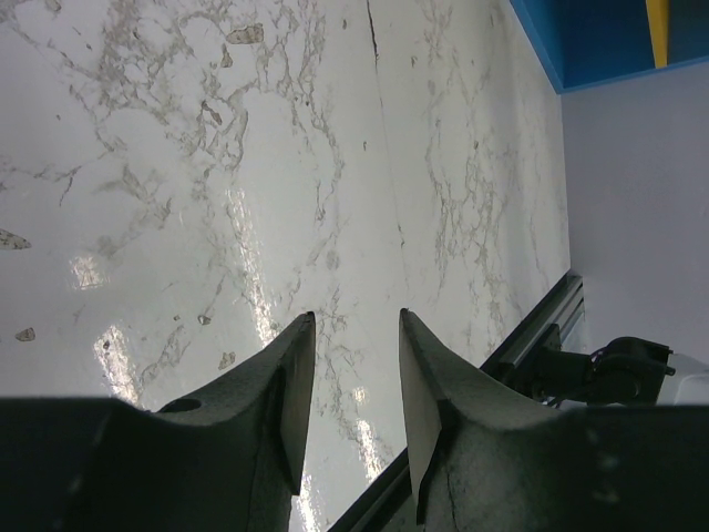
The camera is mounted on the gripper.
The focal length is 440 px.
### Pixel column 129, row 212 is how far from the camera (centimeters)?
18.0cm.

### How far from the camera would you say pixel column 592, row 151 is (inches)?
28.9in.

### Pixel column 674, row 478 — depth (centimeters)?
3.0cm.

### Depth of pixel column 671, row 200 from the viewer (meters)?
0.698m.

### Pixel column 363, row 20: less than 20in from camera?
Yes.

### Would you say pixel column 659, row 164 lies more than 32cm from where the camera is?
Yes.

